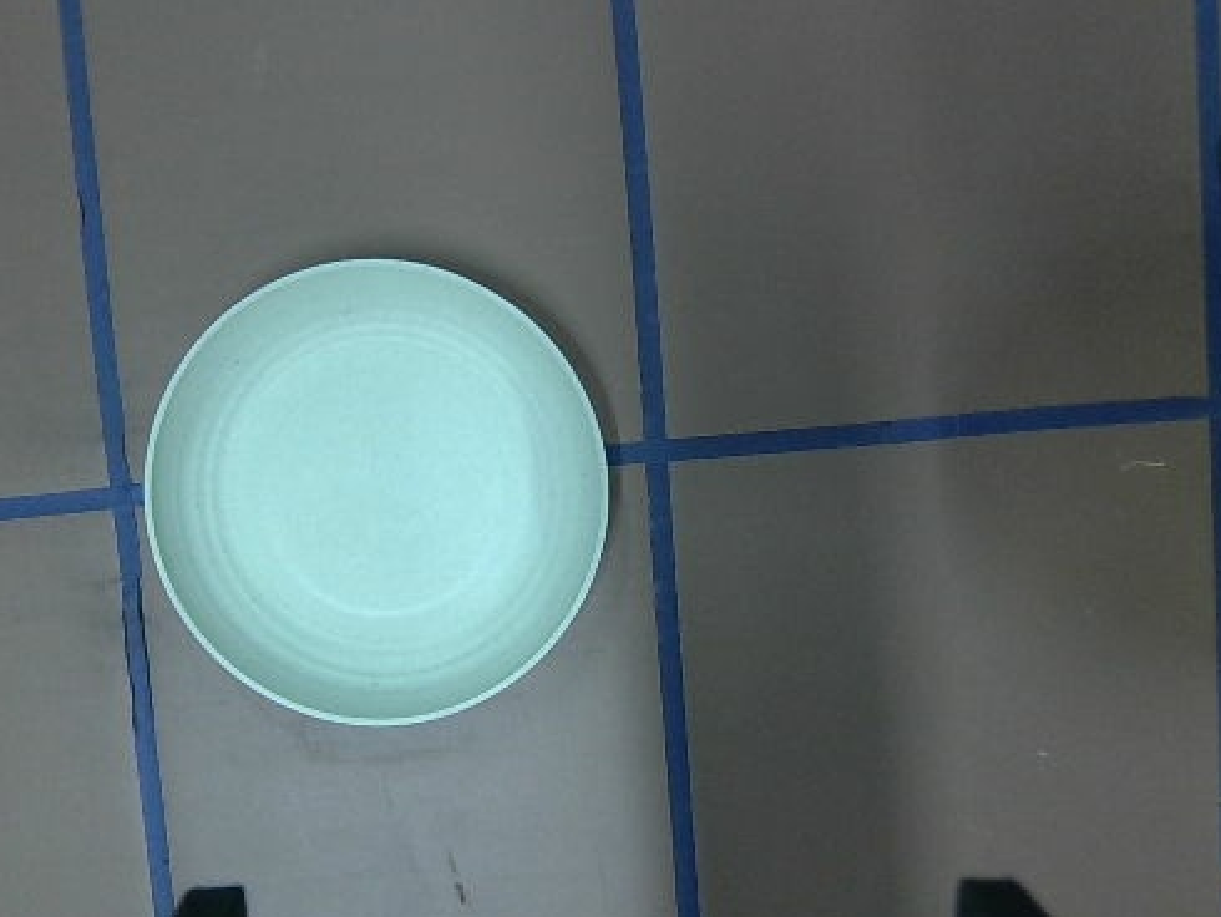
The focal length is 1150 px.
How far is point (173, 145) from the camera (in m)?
0.51
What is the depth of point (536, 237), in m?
0.51
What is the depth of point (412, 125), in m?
0.51
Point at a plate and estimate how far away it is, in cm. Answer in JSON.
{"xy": [380, 479], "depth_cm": 51.5}
